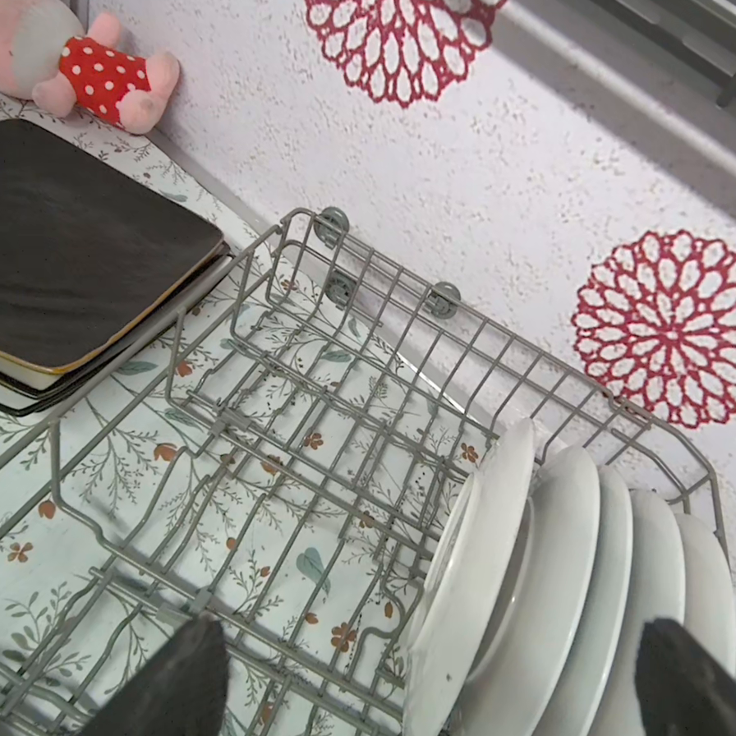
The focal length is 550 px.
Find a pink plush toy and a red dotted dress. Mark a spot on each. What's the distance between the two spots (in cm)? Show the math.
Pink plush toy: pixel (20, 46), depth ~ 53.5 cm
Red dotted dress: pixel (103, 73), depth ~ 56.7 cm
Offset in the image plane ~ 6.2 cm
Depth offset = 56.7 - 53.5 = 3.2 cm
Straight-line distance = sqrt(offset in the image plane**2 + depth offset**2) = sqrt(6.2**2 + 3.2**2) = 7.0 cm
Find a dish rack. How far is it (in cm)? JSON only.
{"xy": [338, 395], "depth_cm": 47.9}
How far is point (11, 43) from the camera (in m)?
0.53
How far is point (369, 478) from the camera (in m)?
0.43
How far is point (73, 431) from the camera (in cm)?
37.5
